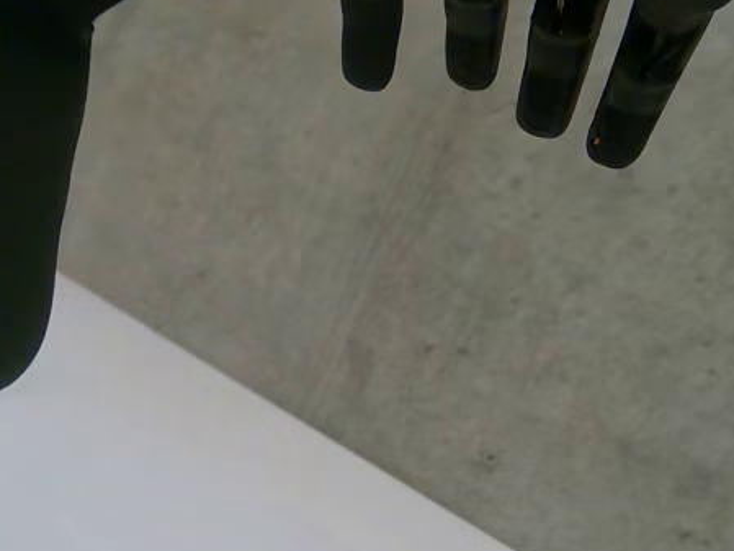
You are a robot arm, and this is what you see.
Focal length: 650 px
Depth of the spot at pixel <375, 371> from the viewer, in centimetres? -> 73.5
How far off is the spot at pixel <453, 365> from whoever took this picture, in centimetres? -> 70.1
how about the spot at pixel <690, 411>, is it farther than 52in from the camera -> no
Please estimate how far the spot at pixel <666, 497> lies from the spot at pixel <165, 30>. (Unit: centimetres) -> 78.9
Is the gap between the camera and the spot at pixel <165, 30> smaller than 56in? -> yes
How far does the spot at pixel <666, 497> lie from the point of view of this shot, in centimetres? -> 62.8
